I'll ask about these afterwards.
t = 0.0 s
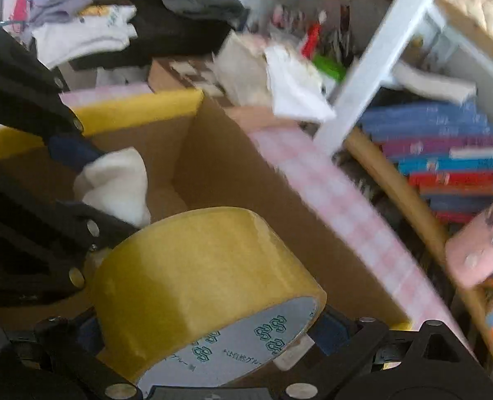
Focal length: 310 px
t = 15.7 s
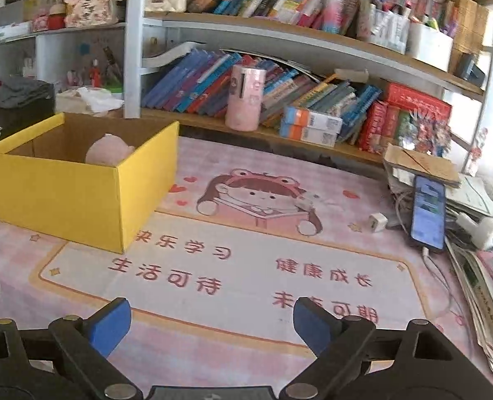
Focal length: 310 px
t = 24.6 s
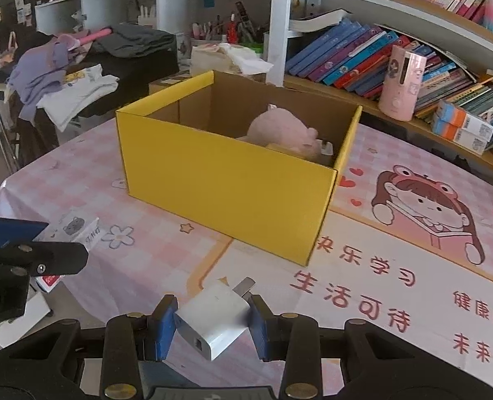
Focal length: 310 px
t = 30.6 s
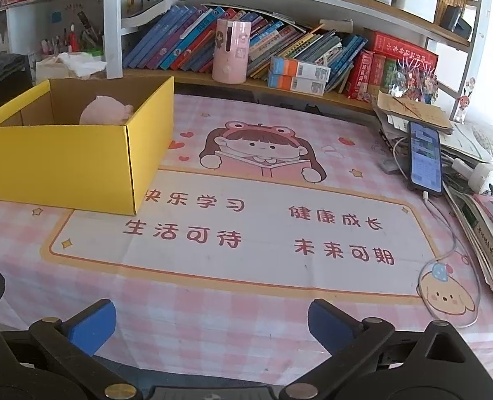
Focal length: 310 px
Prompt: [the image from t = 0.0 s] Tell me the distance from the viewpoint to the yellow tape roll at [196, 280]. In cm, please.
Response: 8 cm

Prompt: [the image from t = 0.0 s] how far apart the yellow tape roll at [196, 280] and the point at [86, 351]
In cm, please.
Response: 4 cm

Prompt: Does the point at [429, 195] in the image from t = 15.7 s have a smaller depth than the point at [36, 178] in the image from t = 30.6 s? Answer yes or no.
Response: No

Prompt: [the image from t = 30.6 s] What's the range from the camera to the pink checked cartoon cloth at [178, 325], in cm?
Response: 28 cm

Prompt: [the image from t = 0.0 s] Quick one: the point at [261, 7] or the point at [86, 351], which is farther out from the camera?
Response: The point at [261, 7]

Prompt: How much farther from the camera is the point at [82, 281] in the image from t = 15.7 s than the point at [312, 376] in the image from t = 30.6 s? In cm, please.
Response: 25 cm

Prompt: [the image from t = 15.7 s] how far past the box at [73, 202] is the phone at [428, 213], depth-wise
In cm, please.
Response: 18 cm

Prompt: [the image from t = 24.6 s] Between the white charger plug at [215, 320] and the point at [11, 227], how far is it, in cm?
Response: 13 cm

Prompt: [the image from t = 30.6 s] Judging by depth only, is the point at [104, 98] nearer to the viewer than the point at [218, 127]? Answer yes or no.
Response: Yes

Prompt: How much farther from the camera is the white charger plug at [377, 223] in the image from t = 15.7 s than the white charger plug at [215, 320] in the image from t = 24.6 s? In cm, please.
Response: 38 cm

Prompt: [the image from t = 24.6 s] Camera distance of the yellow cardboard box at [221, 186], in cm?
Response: 30 cm

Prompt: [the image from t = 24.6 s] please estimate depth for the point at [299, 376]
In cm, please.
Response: 6 cm

